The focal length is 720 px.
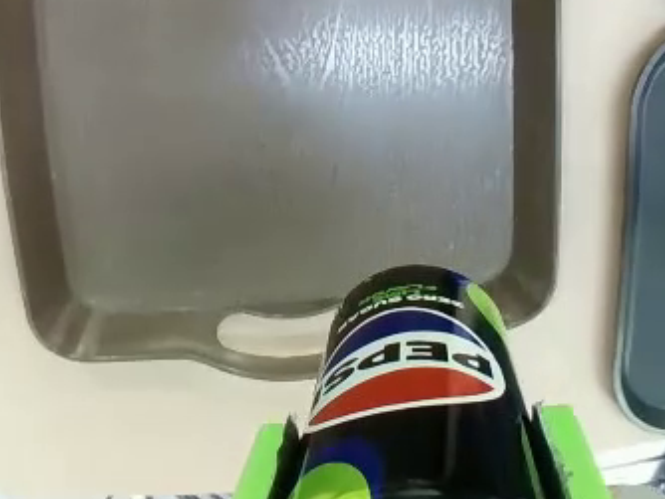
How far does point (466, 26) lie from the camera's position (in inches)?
14.12

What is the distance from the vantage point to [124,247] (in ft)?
1.253

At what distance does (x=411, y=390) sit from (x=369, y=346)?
24 millimetres

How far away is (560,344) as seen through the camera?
16.63 inches

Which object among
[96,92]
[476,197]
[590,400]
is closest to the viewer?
[96,92]

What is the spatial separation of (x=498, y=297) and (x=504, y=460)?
0.968 feet

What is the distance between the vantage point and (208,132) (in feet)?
1.202

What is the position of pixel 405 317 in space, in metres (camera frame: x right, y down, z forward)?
(0.016, 0.015, 0.156)

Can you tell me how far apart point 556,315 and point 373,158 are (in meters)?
0.148

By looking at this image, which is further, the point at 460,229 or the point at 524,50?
the point at 460,229

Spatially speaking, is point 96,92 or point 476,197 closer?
point 96,92

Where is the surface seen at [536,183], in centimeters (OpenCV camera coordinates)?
(11.0, -3.6, 37.8)

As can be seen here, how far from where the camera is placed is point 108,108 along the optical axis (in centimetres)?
35.9

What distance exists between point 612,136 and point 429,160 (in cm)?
10.9

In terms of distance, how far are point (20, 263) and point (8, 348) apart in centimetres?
7.1

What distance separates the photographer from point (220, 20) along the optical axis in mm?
350

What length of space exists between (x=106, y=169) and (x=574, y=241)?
0.872ft

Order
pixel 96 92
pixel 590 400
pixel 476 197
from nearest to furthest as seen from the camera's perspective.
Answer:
1. pixel 96 92
2. pixel 476 197
3. pixel 590 400

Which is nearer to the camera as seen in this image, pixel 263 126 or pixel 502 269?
pixel 263 126

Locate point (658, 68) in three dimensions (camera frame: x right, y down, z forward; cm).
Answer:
(18.3, -10.4, 36.9)

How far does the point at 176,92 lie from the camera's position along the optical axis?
1.179ft

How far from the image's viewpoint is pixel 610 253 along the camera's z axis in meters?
0.407

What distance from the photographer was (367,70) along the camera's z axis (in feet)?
1.189
